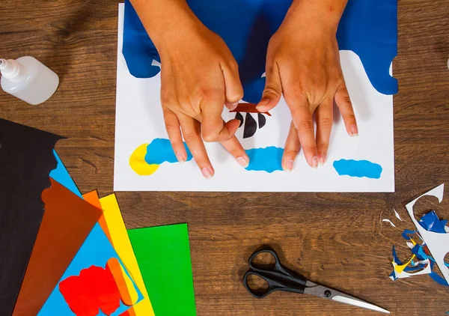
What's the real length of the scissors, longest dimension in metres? ~0.158m
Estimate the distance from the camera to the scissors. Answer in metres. ~0.699m
